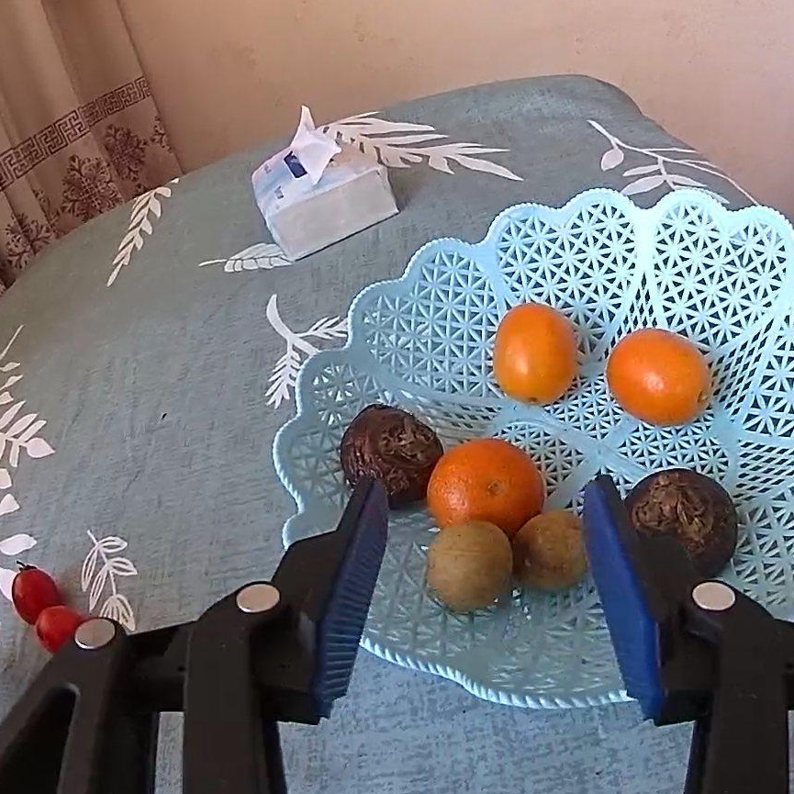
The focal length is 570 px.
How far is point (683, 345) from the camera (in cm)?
19.9
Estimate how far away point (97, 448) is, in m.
0.288
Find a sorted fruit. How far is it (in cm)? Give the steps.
Position in the image: (484, 487)
Endpoints: (429, 479), (545, 491)
Apparent size = √((545 - 429)² + (491 - 479)²) = 117 px
Physical size ≈ 3.9 cm
Depth = focal length · physical size / apparent size = 570 · 3.9 / 117 = 19.0 cm
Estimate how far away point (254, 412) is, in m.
0.281
